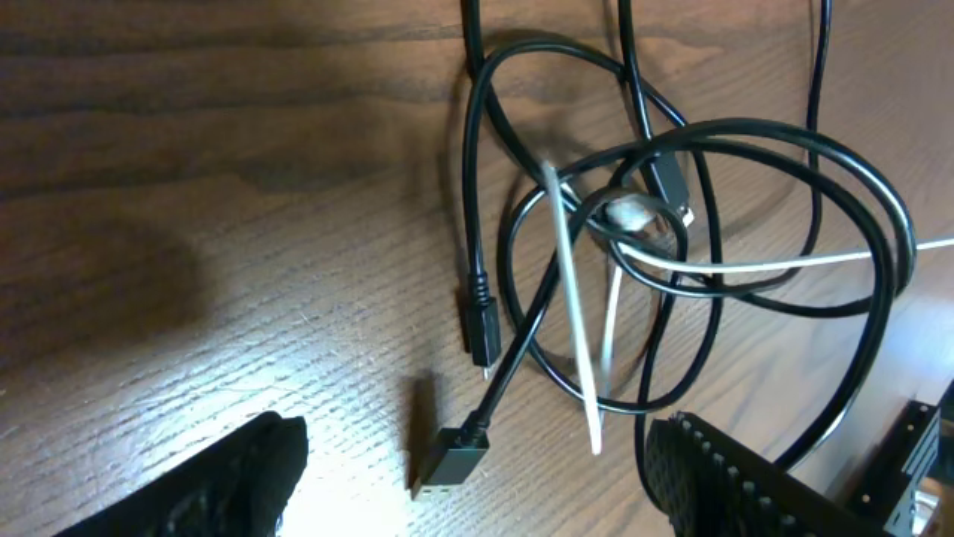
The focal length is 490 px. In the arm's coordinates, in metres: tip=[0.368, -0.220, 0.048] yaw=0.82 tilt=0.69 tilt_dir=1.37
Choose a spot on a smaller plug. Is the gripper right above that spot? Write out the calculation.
Smaller plug: pixel (480, 336)
Going straight down, the gripper lands at: (362, 364)
Offset right in the picture ≈ 0.038 m
Offset up in the picture ≈ 0.005 m
Picture right, in the arm's axes = (cos(yaw), sin(yaw)) = (cos(0.82), sin(0.82)) = (0.682, 0.731)
Picture up, in the arm's axes = (-sin(yaw), cos(yaw)) = (-0.731, 0.682)
Move = offset right * picture right + offset up * picture up = 0.038 * (0.682, 0.731) + 0.005 * (-0.731, 0.682) = (0.022, 0.031) m
Target = tip + move = (0.368, -0.220) + (0.022, 0.031) = (0.390, -0.189) m
Length of the move = sqrt(0.022^2 + 0.031^2) = 0.038 m
Lined up (within 0.02 m)? 0.038 >= 0.02, so no
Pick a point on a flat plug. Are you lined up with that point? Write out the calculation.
Flat plug: pixel (449, 461)
Going straight down, the gripper lands at: (362, 364)
Offset right in the picture ≈ 0.023 m
Offset up in the picture ≈ -0.032 m
Picture right, in the arm's axes = (cos(yaw), sin(yaw)) = (cos(0.82), sin(0.82)) = (0.682, 0.731)
Picture up, in the arm's axes = (-sin(yaw), cos(yaw)) = (-0.731, 0.682)
Move = offset right * picture right + offset up * picture up = 0.023 * (0.682, 0.731) + (-0.032) * (-0.731, 0.682) = (0.039, -0.005) m
Target = tip + move = (0.368, -0.220) + (0.039, -0.005) = (0.407, -0.225) m
Length of the move = sqrt(0.039^2 + (-0.005)^2) = 0.039 m
Lined up (within 0.02 m)? 0.039 >= 0.02, so no
